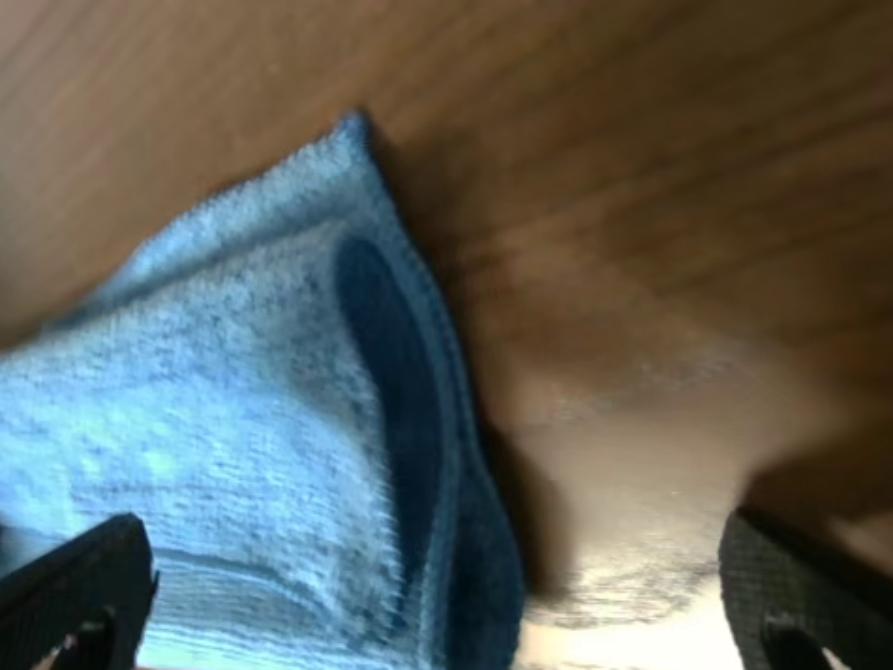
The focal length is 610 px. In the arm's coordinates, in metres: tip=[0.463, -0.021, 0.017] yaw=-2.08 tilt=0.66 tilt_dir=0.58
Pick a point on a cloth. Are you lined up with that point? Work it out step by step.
Cloth: pixel (96, 425)
Going straight down, the gripper lands at: (497, 506)
Offset right in the image ~ -0.121 m
Offset up in the image ~ -0.002 m
Image right, in the arm's axes = (cos(yaw), sin(yaw)) = (cos(-2.08), sin(-2.08)) = (-0.487, -0.873)
Image up, in the arm's axes = (-sin(yaw), cos(yaw)) = (0.873, -0.487)
Move = offset right * image right + offset up * image up = -0.121 * (-0.487, -0.873) + (-0.002) * (0.873, -0.487) = (0.057, 0.107) m
Goal = tip + move = (0.463, -0.021) + (0.057, 0.107) = (0.520, 0.086) m
Length of the move = sqrt(0.057**2 + 0.107**2) = 0.121 m
Lined up (within 0.02 m)? 0.121 >= 0.02, so no
